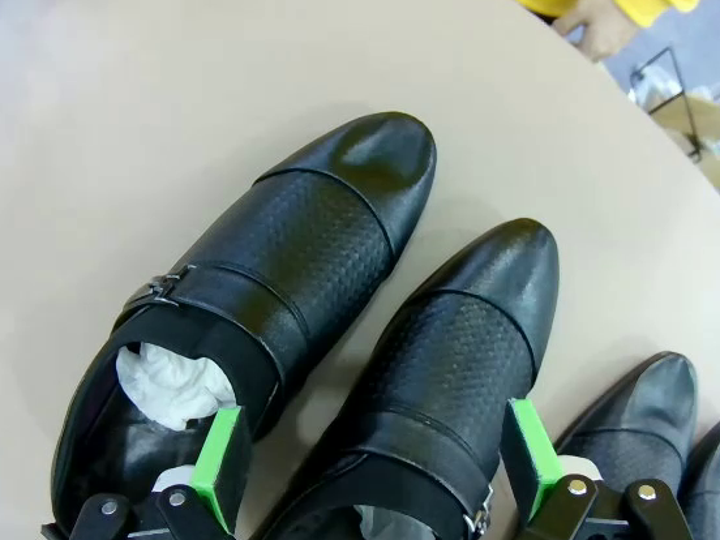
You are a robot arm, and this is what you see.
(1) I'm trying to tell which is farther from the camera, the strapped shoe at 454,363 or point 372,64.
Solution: point 372,64
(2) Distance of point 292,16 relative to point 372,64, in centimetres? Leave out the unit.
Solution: 6.6
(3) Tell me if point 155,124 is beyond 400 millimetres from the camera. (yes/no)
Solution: No.
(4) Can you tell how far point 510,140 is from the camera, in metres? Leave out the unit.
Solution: 0.293
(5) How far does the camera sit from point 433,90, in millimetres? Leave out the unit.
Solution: 291
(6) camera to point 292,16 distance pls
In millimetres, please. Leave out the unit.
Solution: 288
